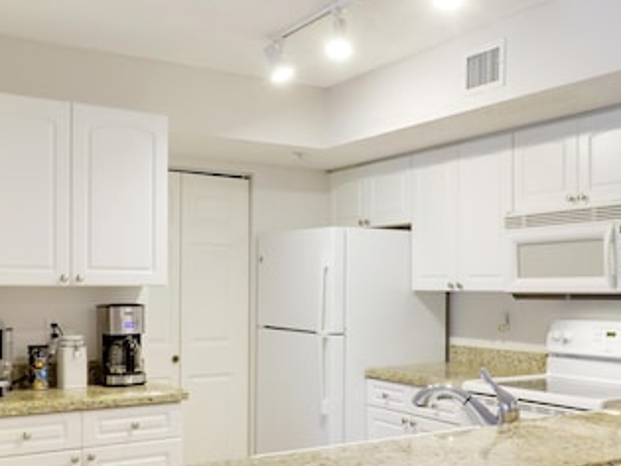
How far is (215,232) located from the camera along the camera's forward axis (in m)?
4.56

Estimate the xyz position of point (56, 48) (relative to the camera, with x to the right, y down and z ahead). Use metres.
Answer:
(-1.17, -0.84, 3.62)

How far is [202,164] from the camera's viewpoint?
4532mm

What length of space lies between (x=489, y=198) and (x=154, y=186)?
1.62 m

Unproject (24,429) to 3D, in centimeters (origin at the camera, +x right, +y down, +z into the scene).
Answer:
(-114, 79, 299)

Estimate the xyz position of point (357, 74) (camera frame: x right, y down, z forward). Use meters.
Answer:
(0.25, -0.82, 4.01)

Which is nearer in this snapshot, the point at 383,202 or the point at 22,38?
the point at 22,38

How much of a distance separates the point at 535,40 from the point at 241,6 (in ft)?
3.87

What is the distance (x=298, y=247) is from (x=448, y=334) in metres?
1.03

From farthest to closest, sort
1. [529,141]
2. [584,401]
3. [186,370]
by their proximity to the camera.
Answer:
[186,370], [529,141], [584,401]

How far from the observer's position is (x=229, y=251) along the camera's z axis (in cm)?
460

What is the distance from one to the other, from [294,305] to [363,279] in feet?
1.47

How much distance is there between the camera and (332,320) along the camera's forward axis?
13.2 feet

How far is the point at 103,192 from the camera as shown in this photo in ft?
11.2

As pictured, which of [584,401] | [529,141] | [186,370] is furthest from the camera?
[186,370]

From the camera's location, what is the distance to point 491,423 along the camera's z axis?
1.72 m

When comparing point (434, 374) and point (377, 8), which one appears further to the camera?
point (434, 374)

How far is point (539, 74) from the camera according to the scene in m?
3.02

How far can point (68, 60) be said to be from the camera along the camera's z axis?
365cm

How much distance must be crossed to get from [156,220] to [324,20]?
1175mm

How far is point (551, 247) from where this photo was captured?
10.8 ft

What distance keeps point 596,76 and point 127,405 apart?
2312mm

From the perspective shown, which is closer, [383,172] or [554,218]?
[554,218]
